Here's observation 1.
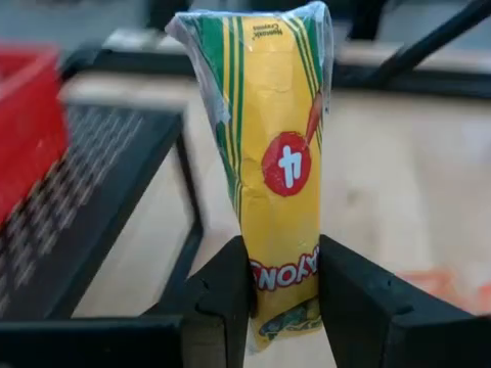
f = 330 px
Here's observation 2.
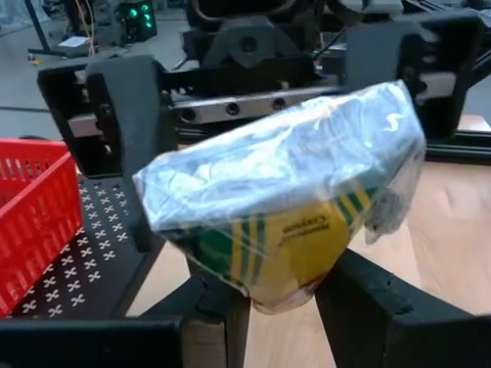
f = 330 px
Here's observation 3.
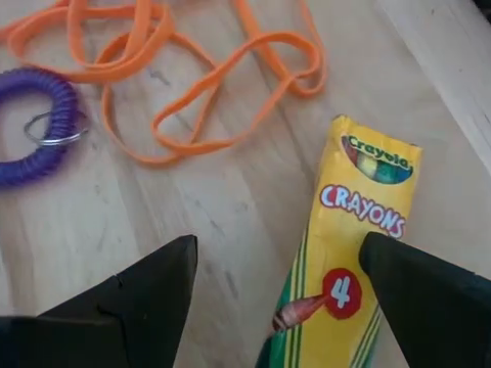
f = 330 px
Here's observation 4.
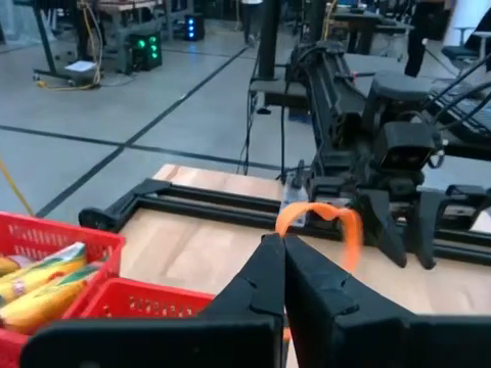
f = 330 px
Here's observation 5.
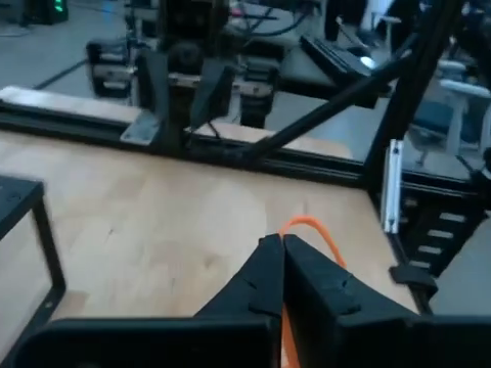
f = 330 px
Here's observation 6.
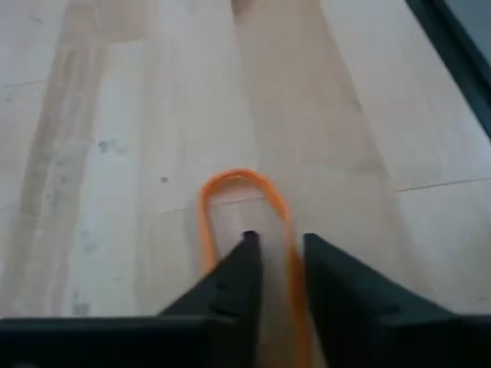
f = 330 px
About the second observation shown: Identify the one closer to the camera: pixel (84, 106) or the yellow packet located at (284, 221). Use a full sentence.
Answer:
Of pixel (84, 106) and the yellow packet located at (284, 221), the lower depth value goes to the yellow packet located at (284, 221).
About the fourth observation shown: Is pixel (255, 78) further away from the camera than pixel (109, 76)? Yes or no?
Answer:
no
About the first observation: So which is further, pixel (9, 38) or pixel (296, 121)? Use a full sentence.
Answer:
Of pixel (9, 38) and pixel (296, 121), the camera is farther from pixel (9, 38).
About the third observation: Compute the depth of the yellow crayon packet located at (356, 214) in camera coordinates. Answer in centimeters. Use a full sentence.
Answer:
The camera is separated from the yellow crayon packet located at (356, 214) by 10.1 centimeters.
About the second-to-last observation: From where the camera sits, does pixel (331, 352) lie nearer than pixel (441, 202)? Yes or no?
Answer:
yes
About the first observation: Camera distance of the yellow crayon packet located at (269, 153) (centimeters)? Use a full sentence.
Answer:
From where the picture was taken, the yellow crayon packet located at (269, 153) is about 7.8 centimeters away.
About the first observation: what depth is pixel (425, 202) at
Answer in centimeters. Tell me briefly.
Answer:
Measured from the camera, pixel (425, 202) is 33.6 centimeters away.
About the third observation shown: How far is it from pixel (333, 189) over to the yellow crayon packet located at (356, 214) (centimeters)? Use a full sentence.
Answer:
The Euclidean distance from pixel (333, 189) to the yellow crayon packet located at (356, 214) measures 1.0 centimeters.
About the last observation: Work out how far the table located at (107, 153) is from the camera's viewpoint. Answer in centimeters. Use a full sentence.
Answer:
Measured from the camera, the table located at (107, 153) is 10.6 centimeters away.
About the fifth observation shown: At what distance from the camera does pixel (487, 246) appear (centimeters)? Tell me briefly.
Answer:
Pixel (487, 246) sits 184.4 centimeters from the camera.
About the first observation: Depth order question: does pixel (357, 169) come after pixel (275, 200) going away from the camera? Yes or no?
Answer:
yes
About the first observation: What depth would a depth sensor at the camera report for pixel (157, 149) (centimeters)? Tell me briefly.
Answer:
In camera coordinates, pixel (157, 149) has a depth of 20.4 centimeters.
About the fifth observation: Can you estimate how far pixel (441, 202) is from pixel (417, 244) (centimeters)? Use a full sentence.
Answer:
The segment joining pixel (417, 244) and pixel (441, 202) has a length of 10.1 centimeters.
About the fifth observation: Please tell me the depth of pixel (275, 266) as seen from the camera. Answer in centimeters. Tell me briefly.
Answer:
Pixel (275, 266) appears at a camera distance of 8.0 centimeters.
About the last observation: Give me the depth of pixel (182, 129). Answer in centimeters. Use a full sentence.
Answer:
From where the picture was taken, pixel (182, 129) is about 10.8 centimeters away.
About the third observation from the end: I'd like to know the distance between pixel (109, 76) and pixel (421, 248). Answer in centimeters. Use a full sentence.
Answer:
Taking depth into account, pixel (109, 76) and pixel (421, 248) are 469.5 centimeters apart.
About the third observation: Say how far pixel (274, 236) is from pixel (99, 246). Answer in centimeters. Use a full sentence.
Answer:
In the real scene, pixel (274, 236) and pixel (99, 246) are separated by 5.9 centimeters, point to point.
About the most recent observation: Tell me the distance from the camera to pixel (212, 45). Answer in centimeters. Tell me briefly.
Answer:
The range from the camera to pixel (212, 45) is 12.1 centimeters.
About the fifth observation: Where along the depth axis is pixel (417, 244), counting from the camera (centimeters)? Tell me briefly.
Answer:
Pixel (417, 244) appears at a camera distance of 64.3 centimeters.
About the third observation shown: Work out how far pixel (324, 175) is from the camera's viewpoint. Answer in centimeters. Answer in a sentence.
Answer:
The distance from the camera to pixel (324, 175) comes out to 10.4 centimeters.
